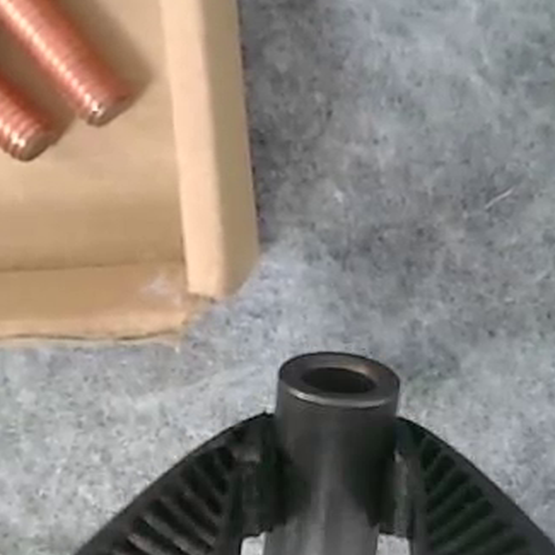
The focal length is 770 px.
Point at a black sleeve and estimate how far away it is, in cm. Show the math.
Position in the image: (332, 461)
Opposite edges: (283, 474), (397, 482)
Span in pixels = √((397 − 283)² + (482 − 474)²) = 114 px
True span ≈ 1.8 cm
Depth = focal length × true span / span in pixels = 770 × 1.8 / 114 = 12.2 cm
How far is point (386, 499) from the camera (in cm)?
12.2
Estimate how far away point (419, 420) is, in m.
0.152
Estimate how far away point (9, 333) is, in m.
0.113
